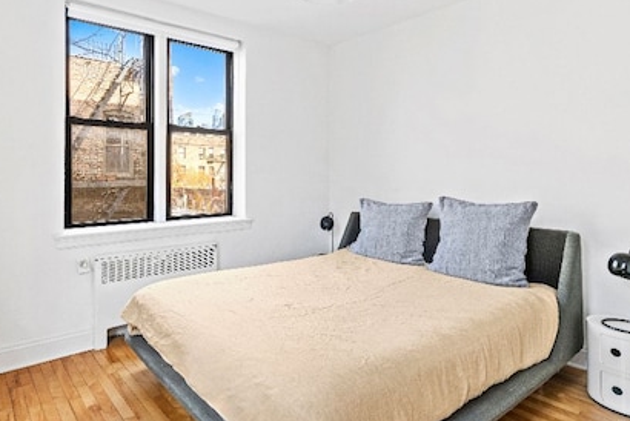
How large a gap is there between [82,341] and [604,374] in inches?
117

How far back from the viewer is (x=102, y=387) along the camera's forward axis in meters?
2.22

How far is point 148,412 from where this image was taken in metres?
2.03

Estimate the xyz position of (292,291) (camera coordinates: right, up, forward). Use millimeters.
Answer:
(-140, -437, 2345)

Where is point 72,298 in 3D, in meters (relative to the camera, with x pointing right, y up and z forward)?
(-1.58, -0.57, 2.58)

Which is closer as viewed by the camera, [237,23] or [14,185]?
[14,185]

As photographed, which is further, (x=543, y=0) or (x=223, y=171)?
(x=223, y=171)

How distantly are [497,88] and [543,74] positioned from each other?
0.92 ft

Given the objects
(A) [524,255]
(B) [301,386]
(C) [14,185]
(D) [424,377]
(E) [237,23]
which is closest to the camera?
(B) [301,386]

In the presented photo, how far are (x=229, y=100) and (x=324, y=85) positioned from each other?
1048 mm

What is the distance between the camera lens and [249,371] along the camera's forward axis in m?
1.51

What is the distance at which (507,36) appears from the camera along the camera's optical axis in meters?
3.00

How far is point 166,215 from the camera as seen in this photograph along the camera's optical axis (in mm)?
3174

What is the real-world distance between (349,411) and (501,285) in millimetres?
1548

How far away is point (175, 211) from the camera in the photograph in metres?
3.27

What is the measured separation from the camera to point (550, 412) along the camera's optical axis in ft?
7.61

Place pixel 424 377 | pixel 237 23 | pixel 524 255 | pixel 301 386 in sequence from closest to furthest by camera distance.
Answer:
pixel 301 386 < pixel 424 377 < pixel 524 255 < pixel 237 23

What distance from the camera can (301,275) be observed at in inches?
105

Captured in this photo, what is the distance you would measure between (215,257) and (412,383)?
2.10 metres

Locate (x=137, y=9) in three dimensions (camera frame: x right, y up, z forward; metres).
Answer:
(-1.26, 1.42, 2.74)

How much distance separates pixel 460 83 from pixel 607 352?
1.91 m

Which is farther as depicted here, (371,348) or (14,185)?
(14,185)

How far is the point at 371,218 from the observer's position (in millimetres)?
3337
